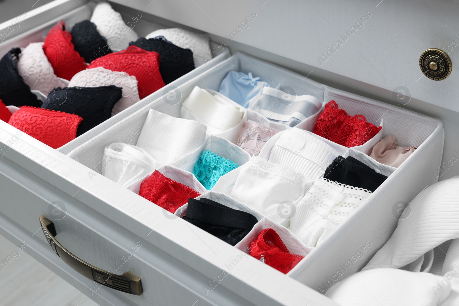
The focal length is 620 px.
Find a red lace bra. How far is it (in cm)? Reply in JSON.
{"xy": [135, 68], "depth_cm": 79.7}
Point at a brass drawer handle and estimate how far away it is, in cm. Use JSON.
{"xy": [88, 269], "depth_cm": 58.0}
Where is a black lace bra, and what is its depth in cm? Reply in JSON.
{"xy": [85, 103], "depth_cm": 74.2}
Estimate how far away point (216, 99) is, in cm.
76.6
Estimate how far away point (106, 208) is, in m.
0.549
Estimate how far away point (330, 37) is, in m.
0.672
